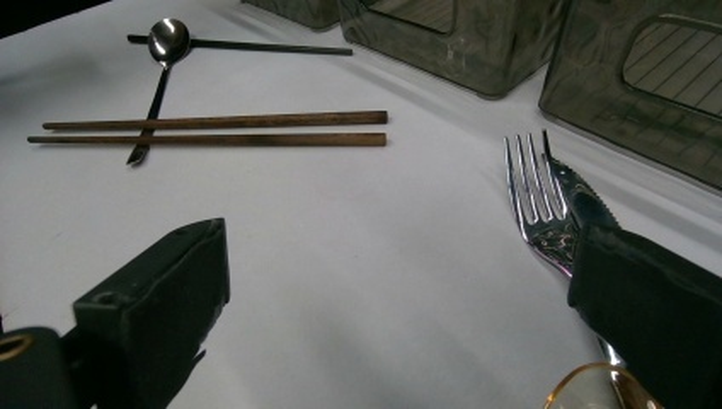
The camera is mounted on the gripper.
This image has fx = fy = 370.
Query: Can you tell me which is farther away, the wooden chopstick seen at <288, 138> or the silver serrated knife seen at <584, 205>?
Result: The wooden chopstick
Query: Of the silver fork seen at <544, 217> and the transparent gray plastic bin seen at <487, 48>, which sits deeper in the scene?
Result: The transparent gray plastic bin
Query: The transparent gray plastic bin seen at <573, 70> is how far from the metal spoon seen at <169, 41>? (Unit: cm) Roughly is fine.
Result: Around 32 cm
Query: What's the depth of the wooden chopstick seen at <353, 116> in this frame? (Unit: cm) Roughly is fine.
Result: Around 22 cm
